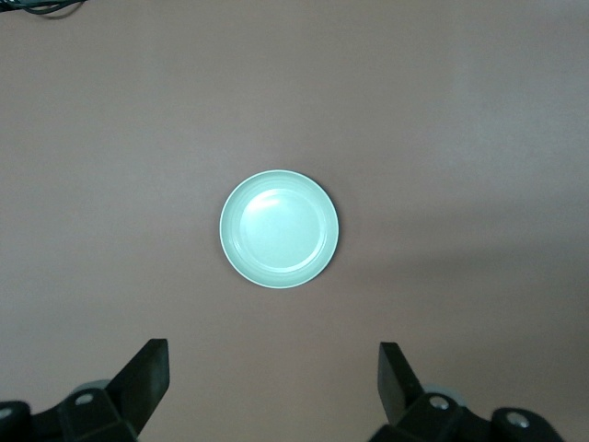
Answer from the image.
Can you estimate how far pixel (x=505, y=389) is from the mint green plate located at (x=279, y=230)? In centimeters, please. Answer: 49.1
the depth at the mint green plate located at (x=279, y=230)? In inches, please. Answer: 24.3
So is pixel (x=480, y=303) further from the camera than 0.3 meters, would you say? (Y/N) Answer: Y
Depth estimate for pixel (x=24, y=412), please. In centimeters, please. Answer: 9.7
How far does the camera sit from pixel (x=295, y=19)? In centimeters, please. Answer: 59.2
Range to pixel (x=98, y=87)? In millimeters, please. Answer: 618
